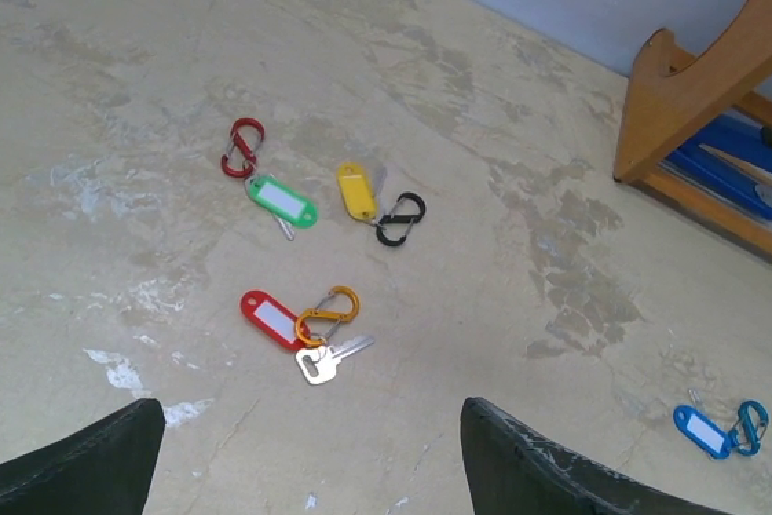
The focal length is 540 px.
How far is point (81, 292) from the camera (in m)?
0.304
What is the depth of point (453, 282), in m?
0.378
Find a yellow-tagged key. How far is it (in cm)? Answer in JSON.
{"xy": [352, 178], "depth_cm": 38.3}
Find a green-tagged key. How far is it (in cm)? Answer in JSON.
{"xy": [267, 192], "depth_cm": 35.9}
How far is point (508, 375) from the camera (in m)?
0.363
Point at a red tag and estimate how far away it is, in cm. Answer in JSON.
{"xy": [260, 309], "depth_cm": 32.7}
